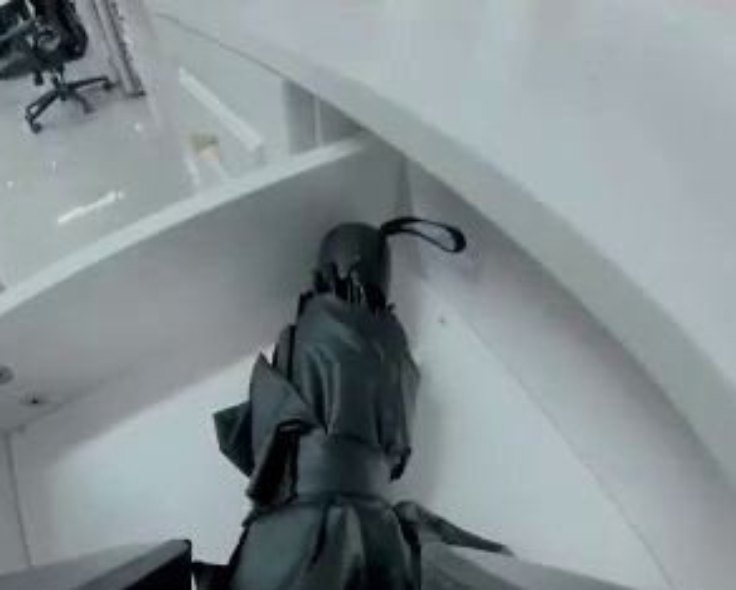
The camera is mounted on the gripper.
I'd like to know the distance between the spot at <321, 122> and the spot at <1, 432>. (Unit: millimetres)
266
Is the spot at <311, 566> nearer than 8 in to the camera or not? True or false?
true
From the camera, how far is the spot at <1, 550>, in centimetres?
11.1
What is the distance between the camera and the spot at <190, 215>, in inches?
6.5
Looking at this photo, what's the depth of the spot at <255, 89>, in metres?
0.241
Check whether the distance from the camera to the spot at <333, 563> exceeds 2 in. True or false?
true
